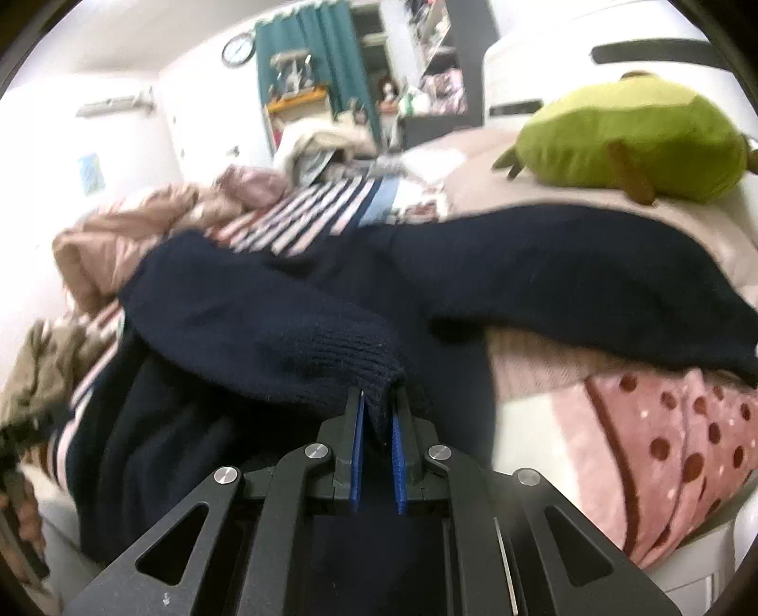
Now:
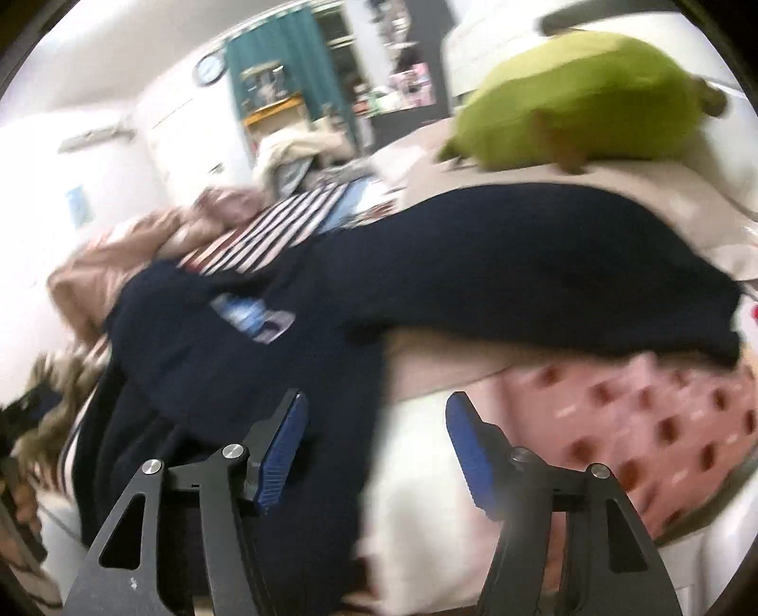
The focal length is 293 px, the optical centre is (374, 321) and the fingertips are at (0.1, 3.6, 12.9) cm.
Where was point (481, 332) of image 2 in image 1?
[579, 339]
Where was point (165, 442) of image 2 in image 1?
[208, 436]
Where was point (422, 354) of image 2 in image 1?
[517, 355]
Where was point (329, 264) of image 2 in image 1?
[394, 257]
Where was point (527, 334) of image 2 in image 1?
[614, 344]
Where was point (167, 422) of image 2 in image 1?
[208, 410]
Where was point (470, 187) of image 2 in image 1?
[558, 201]
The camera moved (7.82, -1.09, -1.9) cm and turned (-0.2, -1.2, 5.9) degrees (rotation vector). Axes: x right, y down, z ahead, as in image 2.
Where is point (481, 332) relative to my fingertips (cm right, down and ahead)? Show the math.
In image 1: (579, 339)
Lens distortion: too large to triangulate
Depth by eye ≈ 18.7 cm
Right of the camera ≈ 7.2 cm
Down from the camera ≈ 0.7 cm
Offset = (right, down, depth) - fingertips = (7.2, 0.7, 18.7) - (0.1, 3.6, 12.9) = (7.1, -2.9, 5.8) cm
Is that point where the fingertips would close? no
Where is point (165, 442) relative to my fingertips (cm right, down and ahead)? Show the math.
In image 1: (208, 436)
Lens distortion: too large to triangulate
Depth by eye ≈ 20.3 cm
Right of the camera ≈ -19.4 cm
Down from the camera ≈ 11.2 cm
Offset = (right, down, depth) - fingertips = (-19.4, 11.2, 20.3) - (0.1, 3.6, 12.9) = (-19.5, 7.6, 7.4) cm
Is that point where the fingertips would close? no
